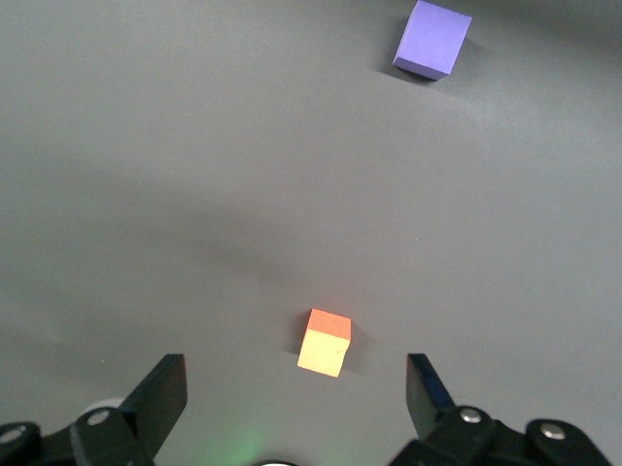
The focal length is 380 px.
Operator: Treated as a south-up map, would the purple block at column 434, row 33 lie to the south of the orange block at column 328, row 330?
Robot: yes
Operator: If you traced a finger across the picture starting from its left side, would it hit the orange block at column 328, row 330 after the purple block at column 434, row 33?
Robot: no
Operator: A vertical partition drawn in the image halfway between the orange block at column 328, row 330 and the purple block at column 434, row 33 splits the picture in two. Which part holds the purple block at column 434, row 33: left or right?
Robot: right
